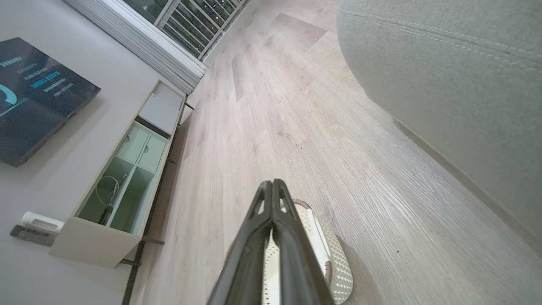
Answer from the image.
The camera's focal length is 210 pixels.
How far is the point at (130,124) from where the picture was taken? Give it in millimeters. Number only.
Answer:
1696
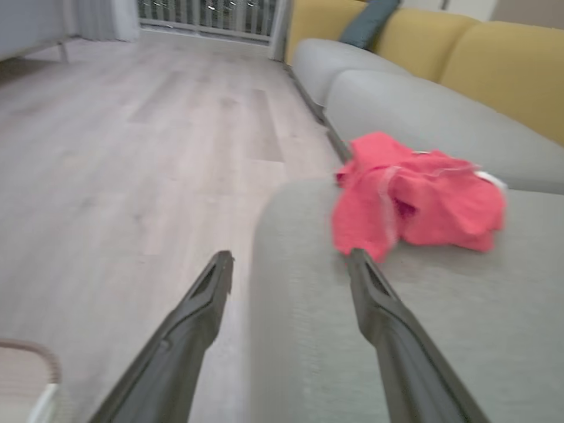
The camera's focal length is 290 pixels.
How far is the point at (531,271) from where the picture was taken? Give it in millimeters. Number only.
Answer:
331
